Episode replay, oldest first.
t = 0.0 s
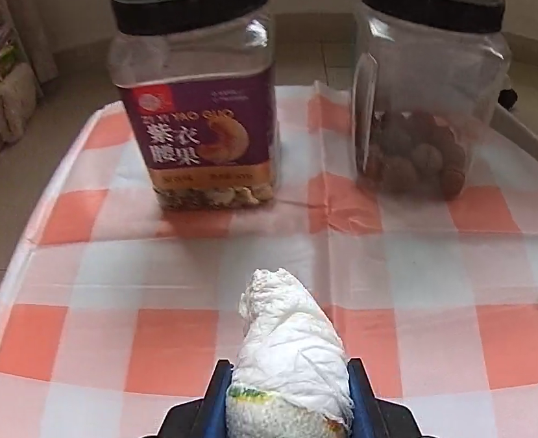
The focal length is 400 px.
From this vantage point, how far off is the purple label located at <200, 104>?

22.4 cm

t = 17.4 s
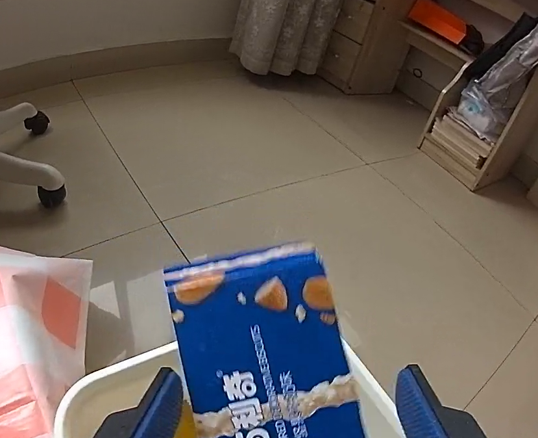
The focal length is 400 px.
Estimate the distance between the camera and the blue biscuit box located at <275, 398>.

10.3 cm

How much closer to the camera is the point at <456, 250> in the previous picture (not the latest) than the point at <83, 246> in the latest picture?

39.8 cm

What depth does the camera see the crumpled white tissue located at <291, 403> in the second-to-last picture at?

8.8 cm

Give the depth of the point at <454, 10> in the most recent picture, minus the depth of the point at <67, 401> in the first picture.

105.7 cm

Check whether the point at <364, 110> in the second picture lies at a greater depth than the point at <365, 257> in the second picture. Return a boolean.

True

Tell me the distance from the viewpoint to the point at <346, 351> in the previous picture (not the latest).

21.5 cm

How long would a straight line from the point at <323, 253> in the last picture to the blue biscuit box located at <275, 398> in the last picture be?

66.9 cm

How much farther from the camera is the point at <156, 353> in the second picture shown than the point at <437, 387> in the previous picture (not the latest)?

6.1 cm

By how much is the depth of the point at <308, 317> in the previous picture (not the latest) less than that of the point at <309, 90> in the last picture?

125.9 cm

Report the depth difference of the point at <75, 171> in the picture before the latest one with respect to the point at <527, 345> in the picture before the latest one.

14.5 cm

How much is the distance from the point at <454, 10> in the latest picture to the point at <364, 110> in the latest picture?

57.0 cm

